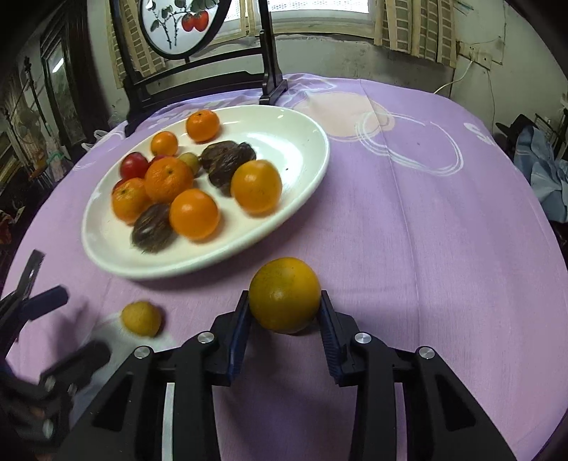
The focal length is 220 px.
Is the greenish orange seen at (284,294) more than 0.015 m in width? yes
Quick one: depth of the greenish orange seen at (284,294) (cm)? Somewhere near 9.7 cm.
